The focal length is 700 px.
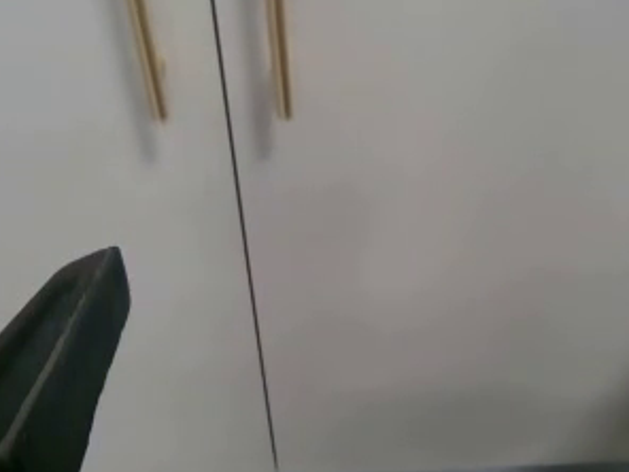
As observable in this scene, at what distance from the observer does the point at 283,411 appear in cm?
66.0

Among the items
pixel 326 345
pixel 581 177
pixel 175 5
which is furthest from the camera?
pixel 326 345

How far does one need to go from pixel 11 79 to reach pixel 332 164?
21.6 centimetres

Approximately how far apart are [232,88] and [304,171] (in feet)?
0.257

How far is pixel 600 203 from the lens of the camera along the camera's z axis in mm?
528

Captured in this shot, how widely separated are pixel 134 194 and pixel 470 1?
0.263 metres

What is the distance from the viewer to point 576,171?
510mm

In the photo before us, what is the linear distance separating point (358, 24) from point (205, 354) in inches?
12.39

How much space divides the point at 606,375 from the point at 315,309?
11.74 inches

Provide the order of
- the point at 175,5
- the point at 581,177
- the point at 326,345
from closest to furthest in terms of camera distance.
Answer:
the point at 175,5, the point at 581,177, the point at 326,345

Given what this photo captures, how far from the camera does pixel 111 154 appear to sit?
1.605ft

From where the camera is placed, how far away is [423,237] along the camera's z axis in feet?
1.774

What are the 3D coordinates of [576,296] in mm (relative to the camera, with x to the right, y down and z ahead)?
(225, 52, 585)

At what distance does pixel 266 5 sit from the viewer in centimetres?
43.1

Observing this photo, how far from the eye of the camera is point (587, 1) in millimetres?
435

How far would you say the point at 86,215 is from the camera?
20.43 inches

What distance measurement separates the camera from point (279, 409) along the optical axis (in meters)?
0.657

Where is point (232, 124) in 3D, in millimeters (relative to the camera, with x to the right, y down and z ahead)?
(-55, -74, 478)

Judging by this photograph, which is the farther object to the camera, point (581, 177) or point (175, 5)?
point (581, 177)

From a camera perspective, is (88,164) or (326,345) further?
(326,345)

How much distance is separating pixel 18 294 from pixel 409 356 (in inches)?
13.21

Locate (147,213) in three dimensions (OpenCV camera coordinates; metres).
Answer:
(-0.123, -0.015, 0.519)

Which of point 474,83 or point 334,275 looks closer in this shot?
point 474,83
